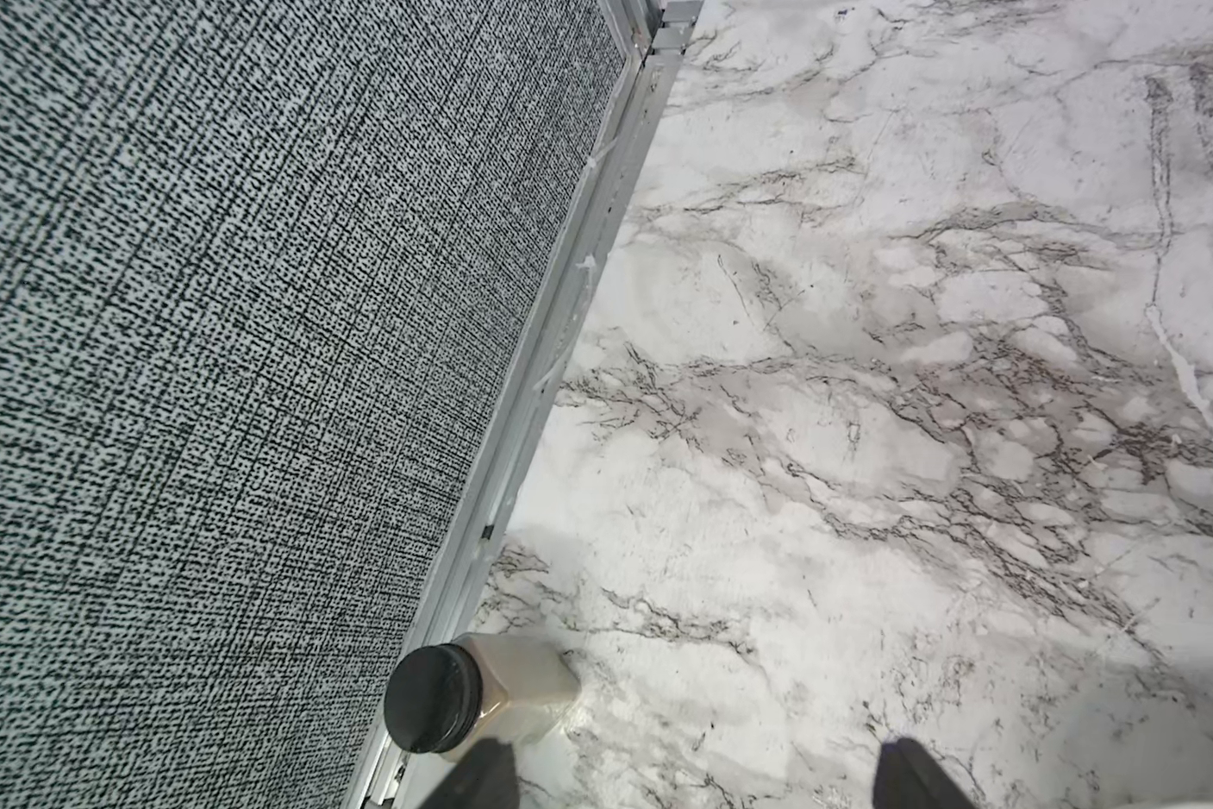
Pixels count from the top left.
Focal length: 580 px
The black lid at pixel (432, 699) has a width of 4 cm.
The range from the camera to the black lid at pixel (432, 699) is 25 cm.
